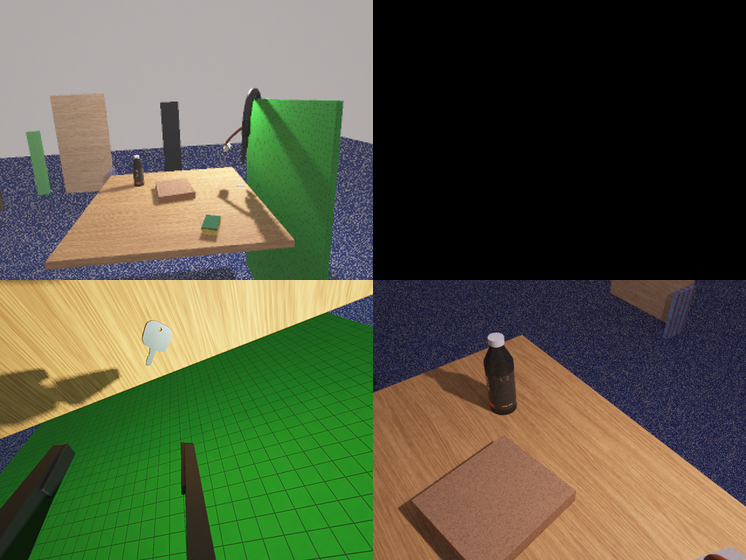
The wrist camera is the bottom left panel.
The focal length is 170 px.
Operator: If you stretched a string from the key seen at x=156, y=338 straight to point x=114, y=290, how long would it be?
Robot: approximately 5.4cm
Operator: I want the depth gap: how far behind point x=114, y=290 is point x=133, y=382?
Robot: approximately 6.3cm
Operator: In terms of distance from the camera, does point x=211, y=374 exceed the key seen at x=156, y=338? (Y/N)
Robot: Y
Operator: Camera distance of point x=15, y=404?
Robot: approximately 23.2cm
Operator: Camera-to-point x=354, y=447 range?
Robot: approximately 18.1cm
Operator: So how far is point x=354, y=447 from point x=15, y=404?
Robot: approximately 40.8cm
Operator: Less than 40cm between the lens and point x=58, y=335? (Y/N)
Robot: Y
